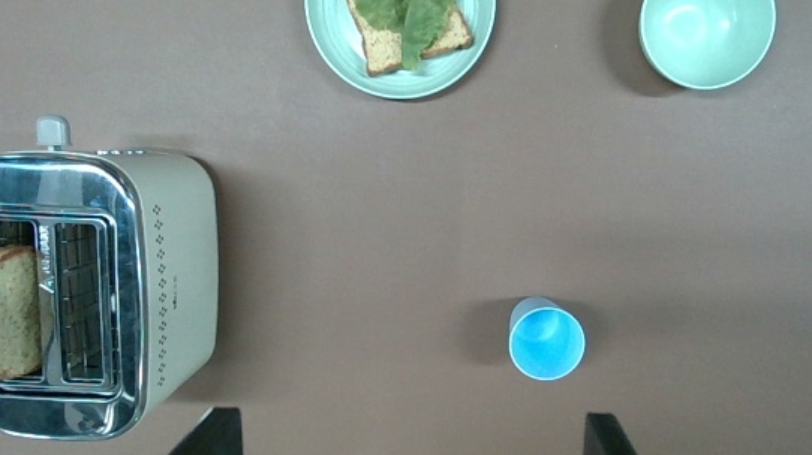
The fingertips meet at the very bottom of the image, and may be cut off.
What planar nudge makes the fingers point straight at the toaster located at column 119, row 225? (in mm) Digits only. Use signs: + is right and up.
-266, +34

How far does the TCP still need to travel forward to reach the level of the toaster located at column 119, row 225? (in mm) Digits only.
319

